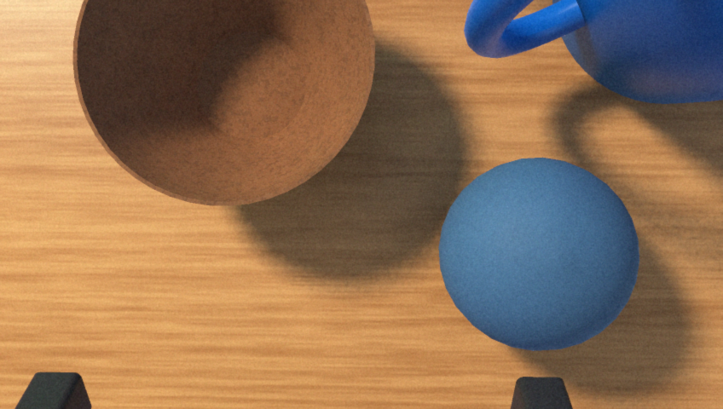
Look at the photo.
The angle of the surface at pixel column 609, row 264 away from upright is 67°.
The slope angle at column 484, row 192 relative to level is 63°.
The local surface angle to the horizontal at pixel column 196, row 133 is 55°.
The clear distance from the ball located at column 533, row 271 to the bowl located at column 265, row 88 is 1.5 inches.
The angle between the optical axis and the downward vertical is 2°.
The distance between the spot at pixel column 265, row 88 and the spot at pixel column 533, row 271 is 4.3 inches.
